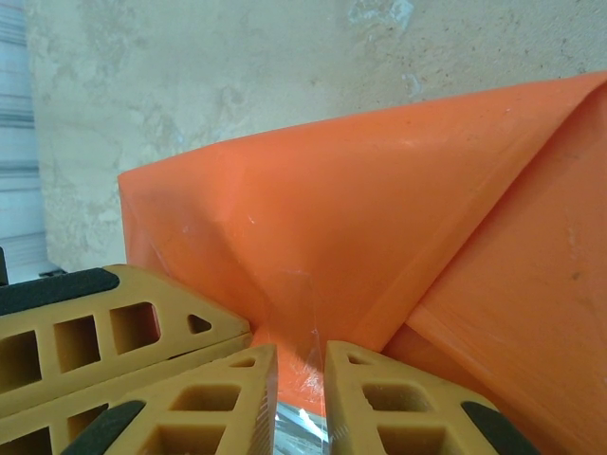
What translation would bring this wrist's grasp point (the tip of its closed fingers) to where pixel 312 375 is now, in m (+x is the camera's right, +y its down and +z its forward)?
(0.002, 0.005, 0.003)

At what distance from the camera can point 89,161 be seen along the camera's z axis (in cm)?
45.5

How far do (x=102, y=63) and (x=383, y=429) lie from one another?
0.464 metres

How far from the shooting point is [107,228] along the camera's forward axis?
455 millimetres

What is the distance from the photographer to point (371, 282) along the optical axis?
79 mm

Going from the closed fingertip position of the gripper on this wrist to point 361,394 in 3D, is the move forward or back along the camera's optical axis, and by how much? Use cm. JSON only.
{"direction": "back", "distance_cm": 2.6}

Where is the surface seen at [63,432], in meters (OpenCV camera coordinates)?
(-0.047, 0.041, 0.073)

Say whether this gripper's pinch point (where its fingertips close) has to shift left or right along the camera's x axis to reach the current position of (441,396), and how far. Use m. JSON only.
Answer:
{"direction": "right", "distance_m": 0.024}

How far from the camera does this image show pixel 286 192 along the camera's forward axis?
0.089 meters

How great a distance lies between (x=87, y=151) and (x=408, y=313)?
0.486 m

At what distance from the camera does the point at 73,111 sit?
0.459 meters

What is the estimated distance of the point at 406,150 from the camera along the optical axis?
2.72 inches

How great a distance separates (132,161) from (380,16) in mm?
296

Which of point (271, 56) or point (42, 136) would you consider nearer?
point (271, 56)

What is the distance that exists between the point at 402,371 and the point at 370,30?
8.36 inches

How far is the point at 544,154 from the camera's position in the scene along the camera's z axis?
5.7 centimetres

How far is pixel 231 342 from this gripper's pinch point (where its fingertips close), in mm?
19

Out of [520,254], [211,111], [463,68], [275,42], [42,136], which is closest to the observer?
[520,254]

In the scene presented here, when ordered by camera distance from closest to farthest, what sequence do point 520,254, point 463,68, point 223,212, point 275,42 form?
point 520,254 < point 223,212 < point 463,68 < point 275,42

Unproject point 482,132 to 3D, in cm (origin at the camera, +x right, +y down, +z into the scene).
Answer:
(2.9, -1.5, 6.0)

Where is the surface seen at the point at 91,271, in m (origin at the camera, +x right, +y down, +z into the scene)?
(-0.049, 0.011, 0.086)

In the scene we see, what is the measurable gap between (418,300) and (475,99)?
0.125ft

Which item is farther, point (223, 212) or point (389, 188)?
point (223, 212)

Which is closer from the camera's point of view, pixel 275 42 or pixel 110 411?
pixel 110 411

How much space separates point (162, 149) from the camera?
1.198ft

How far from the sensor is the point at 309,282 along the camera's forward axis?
3.56 inches

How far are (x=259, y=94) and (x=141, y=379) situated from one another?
24.2 centimetres
